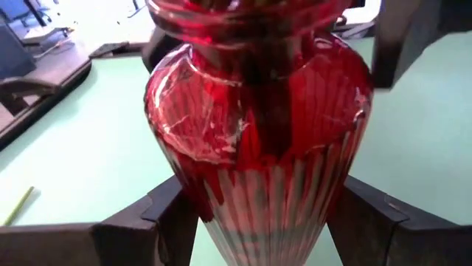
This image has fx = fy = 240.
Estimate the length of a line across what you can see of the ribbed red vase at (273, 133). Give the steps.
Actual size ≈ 5.6 cm
Edge pixels: (153, 133), (363, 133)
Size in pixels = 363 − 153 = 210 px
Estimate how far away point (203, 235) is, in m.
0.194
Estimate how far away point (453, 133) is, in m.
0.227
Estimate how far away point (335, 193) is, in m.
0.075
